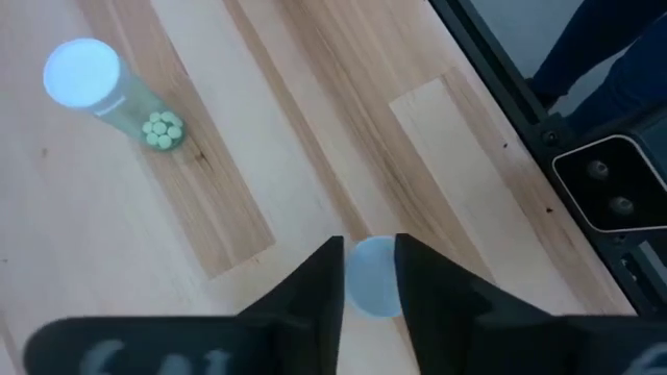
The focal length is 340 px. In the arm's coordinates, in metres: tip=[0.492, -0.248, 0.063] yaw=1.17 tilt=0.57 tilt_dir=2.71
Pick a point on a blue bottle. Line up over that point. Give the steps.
Blue bottle: at (372, 275)
Spot straight below the gripper: (367, 249)
Offset right in the image ≈ 0.000 m
Offset up in the image ≈ -0.009 m
Image right, in the arm's axes = (cos(yaw), sin(yaw)) = (cos(1.17), sin(1.17)) = (0.390, 0.921)
Image up, in the arm's axes = (-sin(yaw), cos(yaw)) = (-0.921, 0.390)
Move = offset right × image right + offset up × image up = 0.000 × (0.390, 0.921) + (-0.009) × (-0.921, 0.390) = (0.008, -0.004) m
Goal = tip + move = (0.492, -0.248) + (0.008, -0.004) = (0.500, -0.252) m
Length of the move = √(0.008² + (-0.004)²) = 0.009 m
Lined up to begin with (within 0.02 m)? 0.009 < 0.02, so yes
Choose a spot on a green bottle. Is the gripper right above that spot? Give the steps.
Green bottle: at (99, 88)
Spot straight below the gripper: (367, 249)
Offset right in the image ≈ -0.094 m
Offset up in the image ≈ 0.056 m
Image right, in the arm's axes = (cos(yaw), sin(yaw)) = (cos(1.17), sin(1.17)) = (0.390, 0.921)
Image up, in the arm's axes = (-sin(yaw), cos(yaw)) = (-0.921, 0.390)
Move = offset right × image right + offset up × image up = -0.094 × (0.390, 0.921) + 0.056 × (-0.921, 0.390) = (-0.088, -0.065) m
Goal = tip + move = (0.492, -0.248) + (-0.088, -0.065) = (0.404, -0.313) m
Length of the move = √((-0.088)² + (-0.065)²) = 0.109 m
Lined up (within 0.02 m)? 0.109 ≥ 0.02, so no
